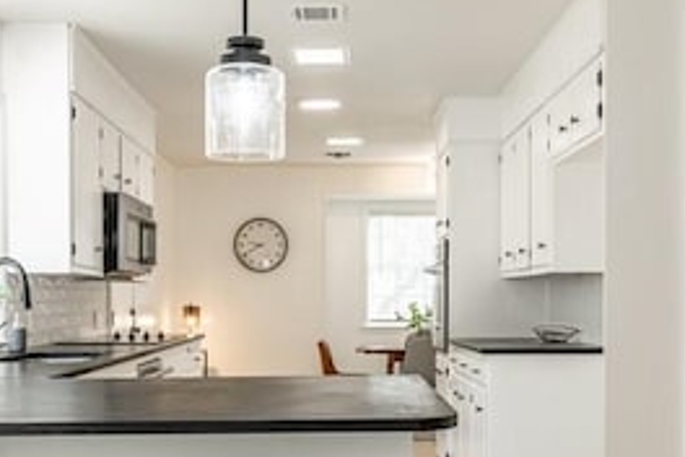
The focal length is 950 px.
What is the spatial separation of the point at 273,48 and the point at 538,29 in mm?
1357

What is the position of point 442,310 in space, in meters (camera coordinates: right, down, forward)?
(0.69, 0.57, 6.55)

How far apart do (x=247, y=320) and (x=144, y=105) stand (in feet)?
10.4

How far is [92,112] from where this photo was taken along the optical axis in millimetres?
5019

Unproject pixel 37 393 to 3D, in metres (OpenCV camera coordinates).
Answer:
(-0.87, 0.47, 2.66)

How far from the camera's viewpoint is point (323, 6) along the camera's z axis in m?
4.39

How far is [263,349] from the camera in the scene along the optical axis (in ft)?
29.4

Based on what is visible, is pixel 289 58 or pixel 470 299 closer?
pixel 289 58

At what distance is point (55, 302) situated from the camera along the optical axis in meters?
5.23

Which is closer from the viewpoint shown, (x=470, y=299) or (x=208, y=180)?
(x=470, y=299)

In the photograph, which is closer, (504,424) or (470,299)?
(504,424)

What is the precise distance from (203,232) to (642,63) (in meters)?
5.75

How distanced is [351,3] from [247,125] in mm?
1926

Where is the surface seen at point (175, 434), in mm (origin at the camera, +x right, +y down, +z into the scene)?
(-392, 484, 2178)

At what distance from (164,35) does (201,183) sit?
4393 millimetres

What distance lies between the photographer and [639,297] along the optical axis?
3894 mm

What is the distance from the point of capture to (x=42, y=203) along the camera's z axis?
454 centimetres

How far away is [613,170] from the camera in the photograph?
3.93 m

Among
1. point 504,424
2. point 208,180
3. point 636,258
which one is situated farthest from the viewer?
point 208,180

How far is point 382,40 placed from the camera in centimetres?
498

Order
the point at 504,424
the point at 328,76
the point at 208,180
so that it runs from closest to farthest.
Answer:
the point at 504,424 → the point at 328,76 → the point at 208,180

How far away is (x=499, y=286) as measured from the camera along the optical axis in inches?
252

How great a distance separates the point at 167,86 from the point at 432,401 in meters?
4.00
